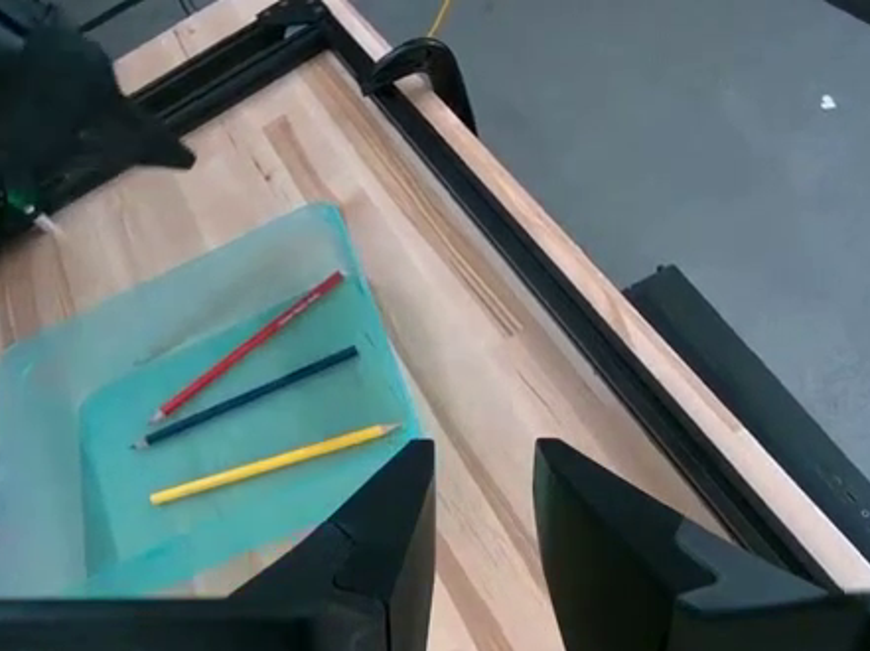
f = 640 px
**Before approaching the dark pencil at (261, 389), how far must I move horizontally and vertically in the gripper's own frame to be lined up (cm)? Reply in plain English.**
To center the dark pencil at (261, 389) on the tool axis, the gripper moves 13.0 centimeters to the left and 12.3 centimeters down.

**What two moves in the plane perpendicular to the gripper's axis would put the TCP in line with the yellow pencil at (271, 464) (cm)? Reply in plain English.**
Aligning the claw with the yellow pencil at (271, 464) in the gripper frame takes 11.5 centimeters to the left and 15.6 centimeters down.

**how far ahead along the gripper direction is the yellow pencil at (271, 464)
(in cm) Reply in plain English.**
The approach depth from the fingertips to the yellow pencil at (271, 464) is about 26.9 centimeters.

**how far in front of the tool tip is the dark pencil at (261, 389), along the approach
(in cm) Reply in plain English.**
Depth-wise, along the approach, the dark pencil at (261, 389) lies in front of the fingers by 31.5 centimeters.

